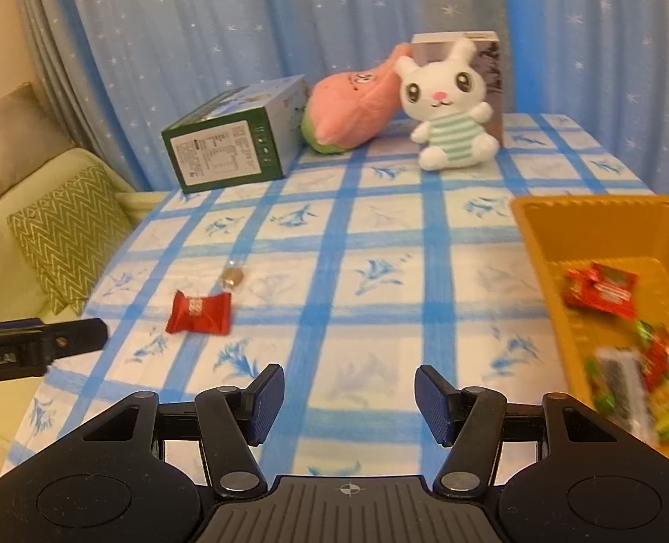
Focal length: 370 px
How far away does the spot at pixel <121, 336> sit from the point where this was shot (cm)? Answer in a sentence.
From where the picture was taken, the spot at pixel <121, 336> is about 39.3 cm away.
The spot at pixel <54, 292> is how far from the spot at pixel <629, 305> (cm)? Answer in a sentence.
The 3D distance between the spot at pixel <629, 305> and the spot at pixel <54, 292> comes to 143.7 cm.
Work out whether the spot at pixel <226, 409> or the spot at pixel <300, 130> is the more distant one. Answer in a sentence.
When the spot at pixel <226, 409> and the spot at pixel <300, 130> are compared by camera distance, the farther is the spot at pixel <300, 130>.
